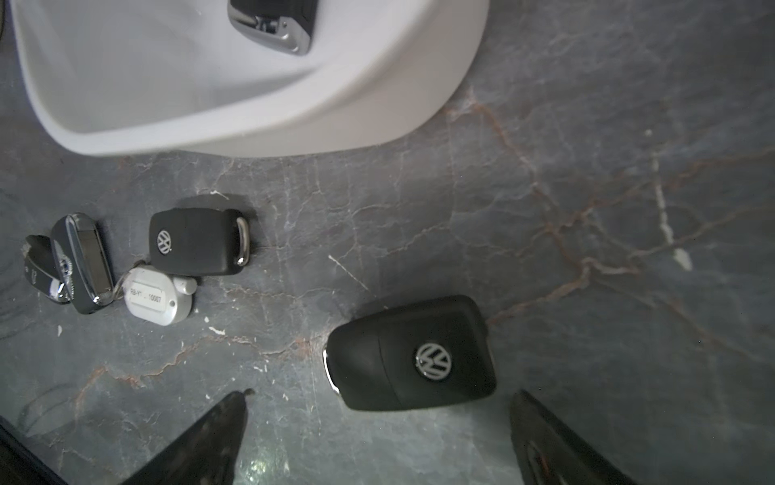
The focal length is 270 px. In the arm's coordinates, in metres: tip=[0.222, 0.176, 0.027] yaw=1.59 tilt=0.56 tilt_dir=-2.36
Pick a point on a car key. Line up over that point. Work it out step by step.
Car key: at (413, 357)
Where the gripper would land: (387, 386)
Gap right in the image ≈ 0.010 m
Gap up in the image ≈ 0.013 m
Image right, in the arm's axes = (cos(yaw), sin(yaw)) = (cos(1.59), sin(1.59)) = (-0.019, 1.000)
Image up, in the arm's axes = (-sin(yaw), cos(yaw)) = (-1.000, -0.019)
Move = gap right × image right + gap up × image up = 0.010 × (-0.019, 1.000) + 0.013 × (-1.000, -0.019) = (-0.013, 0.010) m
Target = tip + move = (0.222, 0.176) + (-0.013, 0.010) = (0.209, 0.186) m
Distance to move = √((-0.013)² + 0.010²) = 0.016 m
Lined up before the move (within 0.02 m)? 0.016 < 0.02, so yes
